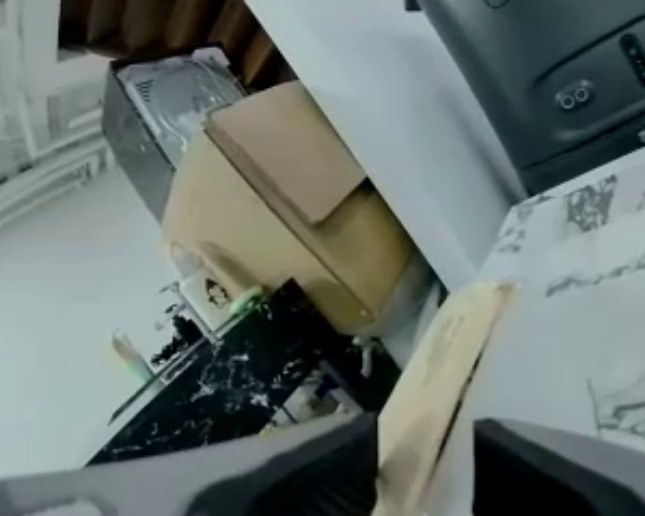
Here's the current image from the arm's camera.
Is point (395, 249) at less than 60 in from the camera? Yes.
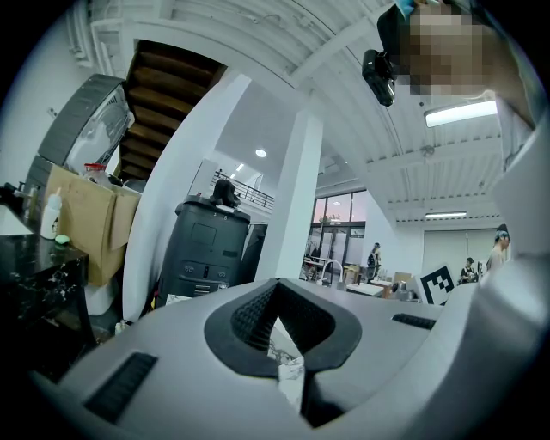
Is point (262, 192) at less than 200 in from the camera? No.
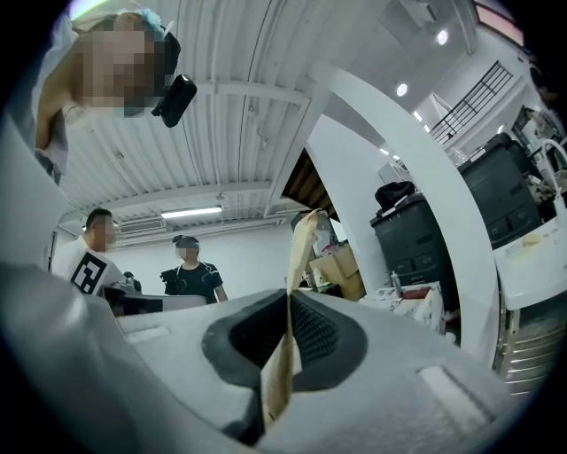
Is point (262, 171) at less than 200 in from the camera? Yes.
